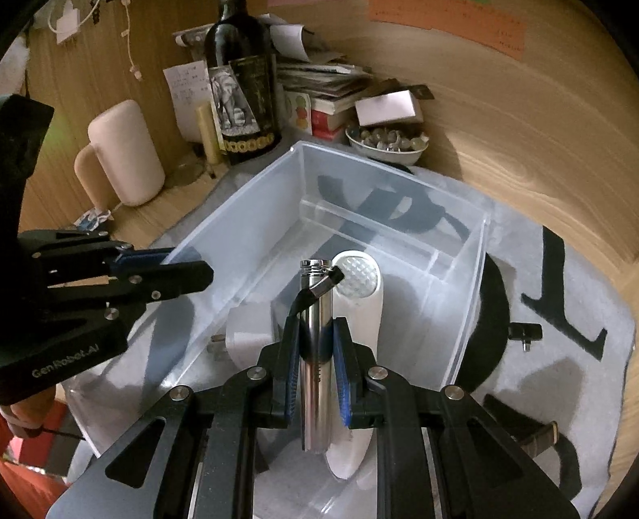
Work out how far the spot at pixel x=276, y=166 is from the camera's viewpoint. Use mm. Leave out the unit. 177
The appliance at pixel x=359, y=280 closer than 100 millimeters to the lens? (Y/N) N
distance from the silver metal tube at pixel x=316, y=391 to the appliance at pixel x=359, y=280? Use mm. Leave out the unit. 75
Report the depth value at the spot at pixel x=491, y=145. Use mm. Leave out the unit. 253
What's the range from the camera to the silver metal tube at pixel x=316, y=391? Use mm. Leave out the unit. 106
